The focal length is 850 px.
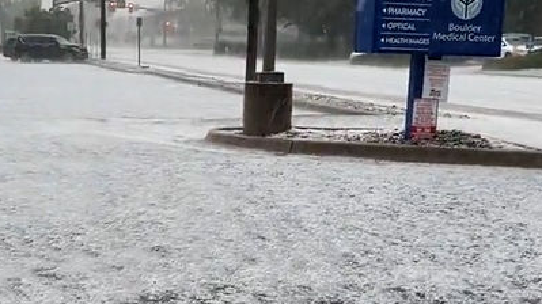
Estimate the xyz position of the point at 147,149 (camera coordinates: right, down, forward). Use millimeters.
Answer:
(-1599, -27, 10890)

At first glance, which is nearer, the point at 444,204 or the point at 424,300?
the point at 424,300

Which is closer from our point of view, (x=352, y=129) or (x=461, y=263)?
(x=461, y=263)

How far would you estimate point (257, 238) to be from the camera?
255 inches

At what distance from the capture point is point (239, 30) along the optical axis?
210 feet

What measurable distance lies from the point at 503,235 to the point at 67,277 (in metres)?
3.46

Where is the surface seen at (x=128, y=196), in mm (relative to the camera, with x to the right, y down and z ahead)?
(-1332, 413, 7849)

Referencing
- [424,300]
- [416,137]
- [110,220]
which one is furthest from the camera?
[416,137]

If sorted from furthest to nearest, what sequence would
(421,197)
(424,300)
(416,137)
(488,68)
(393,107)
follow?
(488,68), (393,107), (416,137), (421,197), (424,300)

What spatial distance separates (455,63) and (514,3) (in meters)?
17.0

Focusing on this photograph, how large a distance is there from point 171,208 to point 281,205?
39.2 inches

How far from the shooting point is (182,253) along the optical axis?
19.7 ft

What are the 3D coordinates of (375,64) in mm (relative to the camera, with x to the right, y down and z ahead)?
(7173, -6042, 59319)

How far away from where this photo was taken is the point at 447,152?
10565mm

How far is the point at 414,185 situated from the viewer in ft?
29.0

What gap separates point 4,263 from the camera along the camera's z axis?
5591 mm

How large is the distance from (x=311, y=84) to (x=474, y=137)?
18.4 m

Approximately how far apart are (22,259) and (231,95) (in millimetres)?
16812

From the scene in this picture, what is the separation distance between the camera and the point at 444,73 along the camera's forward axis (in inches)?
444

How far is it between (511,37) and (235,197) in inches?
2471

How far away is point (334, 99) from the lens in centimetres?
1988

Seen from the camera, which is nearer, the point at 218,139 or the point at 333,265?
the point at 333,265

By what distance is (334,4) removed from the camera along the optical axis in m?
73.6
